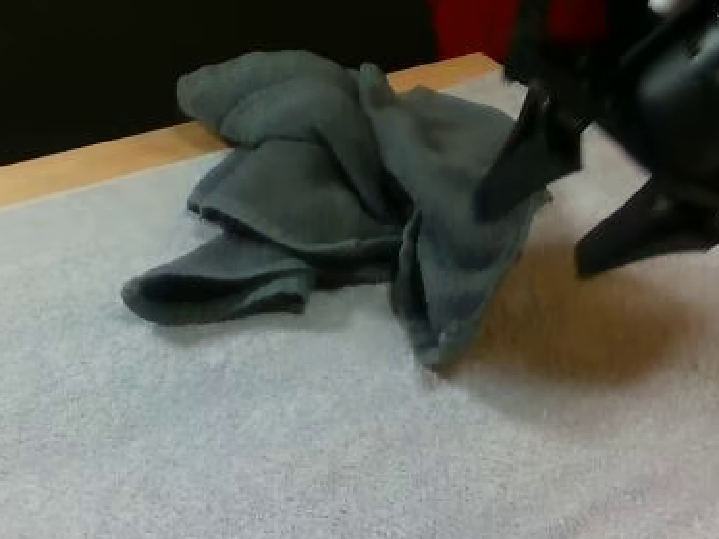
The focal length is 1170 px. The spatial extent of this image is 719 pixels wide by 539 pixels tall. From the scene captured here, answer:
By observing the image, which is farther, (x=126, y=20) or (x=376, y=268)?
(x=126, y=20)

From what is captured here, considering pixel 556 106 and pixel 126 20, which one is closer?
pixel 556 106

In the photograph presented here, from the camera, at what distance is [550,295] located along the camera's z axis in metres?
0.736

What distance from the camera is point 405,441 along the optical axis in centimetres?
61.5

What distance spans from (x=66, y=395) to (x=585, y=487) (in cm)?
27.8

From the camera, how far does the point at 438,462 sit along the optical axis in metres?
0.603

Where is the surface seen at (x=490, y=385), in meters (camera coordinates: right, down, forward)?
(0.074, 0.065, 0.657)

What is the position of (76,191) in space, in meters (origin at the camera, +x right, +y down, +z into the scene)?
(-0.193, -0.053, 0.803)

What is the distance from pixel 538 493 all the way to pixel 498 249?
16.2 centimetres

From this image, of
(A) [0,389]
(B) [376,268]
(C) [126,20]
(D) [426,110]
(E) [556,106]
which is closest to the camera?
(E) [556,106]

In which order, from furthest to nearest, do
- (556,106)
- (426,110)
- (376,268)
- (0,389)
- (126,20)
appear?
(126,20), (426,110), (376,268), (0,389), (556,106)

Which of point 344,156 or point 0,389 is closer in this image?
point 0,389

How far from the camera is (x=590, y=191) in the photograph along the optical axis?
849 mm

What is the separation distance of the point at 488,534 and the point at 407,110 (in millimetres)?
365

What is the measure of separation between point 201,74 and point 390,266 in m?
0.233

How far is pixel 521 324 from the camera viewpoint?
70.8cm

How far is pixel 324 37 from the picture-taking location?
1596 mm

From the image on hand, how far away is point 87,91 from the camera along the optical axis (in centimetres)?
135.1

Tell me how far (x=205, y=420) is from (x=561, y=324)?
0.751ft

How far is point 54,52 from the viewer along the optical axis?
1311 millimetres

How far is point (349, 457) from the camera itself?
1.975ft

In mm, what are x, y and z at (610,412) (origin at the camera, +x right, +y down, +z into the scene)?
(137, 79, 645)

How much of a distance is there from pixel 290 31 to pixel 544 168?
105.6 cm
